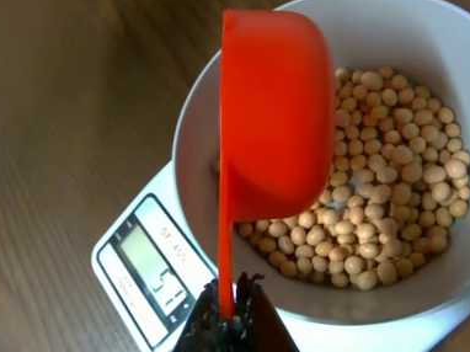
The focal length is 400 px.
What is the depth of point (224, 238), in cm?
9.0
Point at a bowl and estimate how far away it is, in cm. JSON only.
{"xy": [395, 27], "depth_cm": 15.1}
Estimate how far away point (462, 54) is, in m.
0.14
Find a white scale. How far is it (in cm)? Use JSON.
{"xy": [153, 266], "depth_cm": 22.2}
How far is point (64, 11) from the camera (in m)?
0.34
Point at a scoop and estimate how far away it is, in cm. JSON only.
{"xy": [276, 75], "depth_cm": 9.8}
